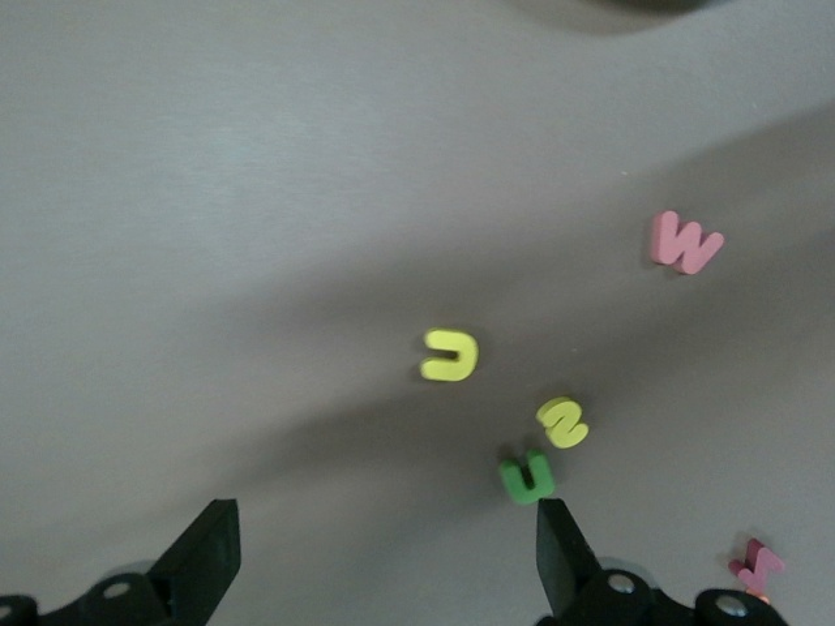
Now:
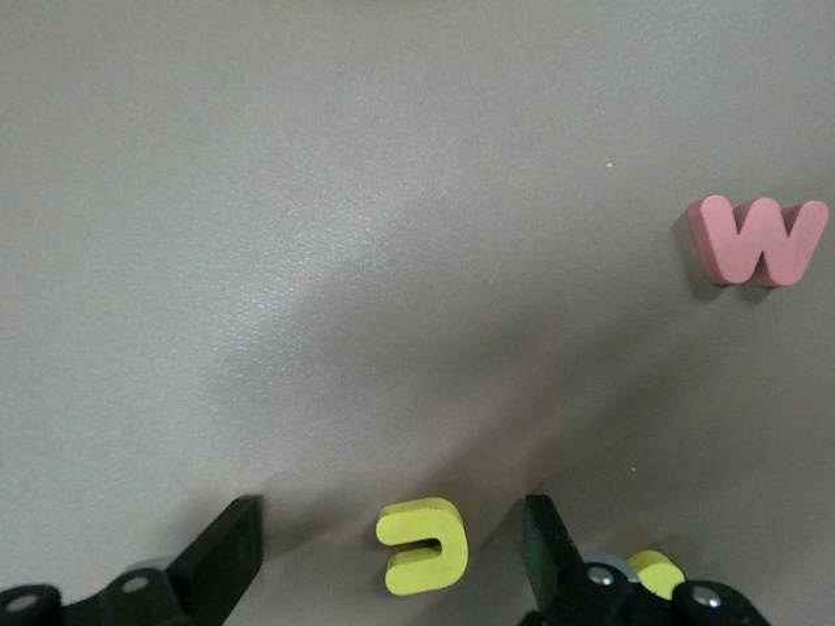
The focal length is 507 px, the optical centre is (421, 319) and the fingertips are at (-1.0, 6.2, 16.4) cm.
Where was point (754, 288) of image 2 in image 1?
[672, 271]
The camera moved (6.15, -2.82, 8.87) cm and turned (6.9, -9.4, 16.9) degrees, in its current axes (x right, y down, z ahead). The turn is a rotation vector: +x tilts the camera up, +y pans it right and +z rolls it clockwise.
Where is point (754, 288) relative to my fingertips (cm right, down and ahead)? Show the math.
In image 1: (672, 271)
Lens distortion: small
Corrected for the turn = (672, 271) rotated by (-6.9, 9.4, -16.9) degrees = (761, 240)
Parallax in y = 240 − 288 = -48 px
Pixels from centre = 240 − 319 = -79 px
Depth = (focal length × move down − pixels from centre × move ahead) / parallax = (507 × (-2.82) − (-79) × 8.87) / (-48) = (-1429.74 − (-700.73)) / (-48) = -729.01 / (-48) = 15.2 cm
Right of the camera = (x − centre x) × depth / focal length = (754 − 421) × 15.2 / 507 = 10.0 cm
Down from the camera = (y − centre y) × depth / focal length = (288 − 319) × 15.2 / 507 = -0.9 cm
Offset = (right, down, depth) − fingertips = (10.0, -0.9, 15.2) − (-1.0, 6.2, 16.4) = (11.0, -7.1, -1.2) cm
Between the fingers? no
